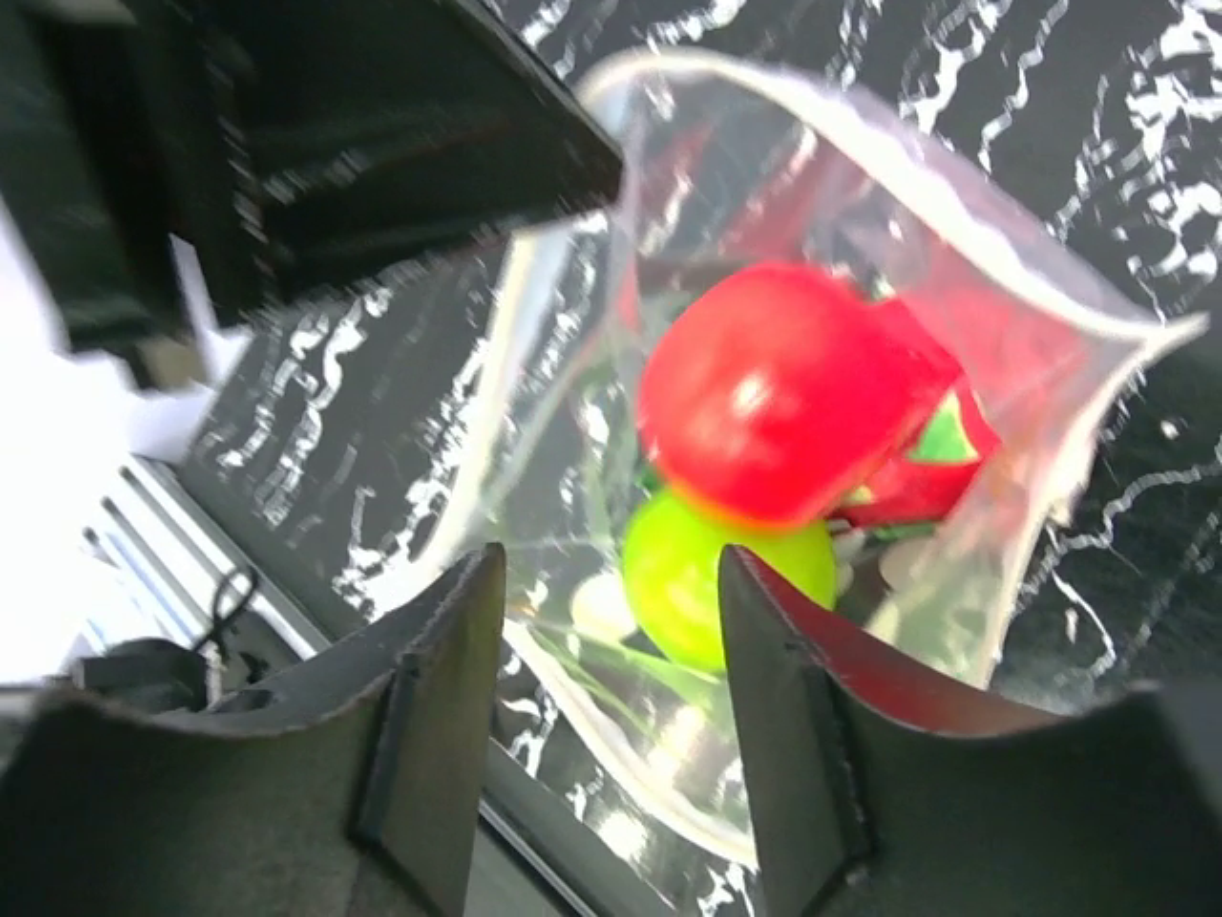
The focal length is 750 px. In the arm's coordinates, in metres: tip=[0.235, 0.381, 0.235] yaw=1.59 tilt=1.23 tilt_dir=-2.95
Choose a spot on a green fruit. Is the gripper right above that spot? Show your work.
Green fruit: pixel (673, 543)
Going straight down, the gripper lands at: (835, 647)
Offset right in the picture ≈ -0.035 m
Offset up in the picture ≈ 0.032 m
Picture right, in the arm's axes = (cos(yaw), sin(yaw)) = (cos(1.59), sin(1.59)) = (-0.019, 1.000)
Picture up, in the arm's axes = (-sin(yaw), cos(yaw)) = (-1.000, -0.019)
Move = offset right × picture right + offset up × picture up = -0.035 × (-0.019, 1.000) + 0.032 × (-1.000, -0.019) = (-0.031, -0.036) m
New position = tip + move = (0.235, 0.381) + (-0.031, -0.036) = (0.204, 0.345) m
Distance to move = √((-0.031)² + (-0.036)²) = 0.048 m
Lined up (within 0.02 m)? 0.048 ≥ 0.02, so no
